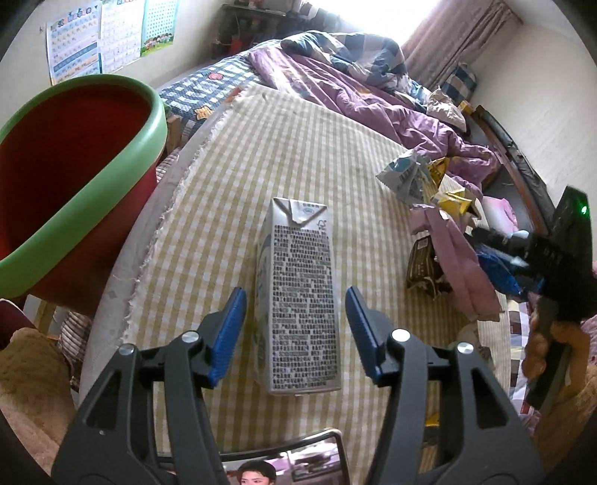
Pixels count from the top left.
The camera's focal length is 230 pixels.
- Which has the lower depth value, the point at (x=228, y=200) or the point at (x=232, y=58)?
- The point at (x=228, y=200).
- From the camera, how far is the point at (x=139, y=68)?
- 1.072 meters.
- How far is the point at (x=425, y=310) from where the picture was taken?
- 0.199 meters.
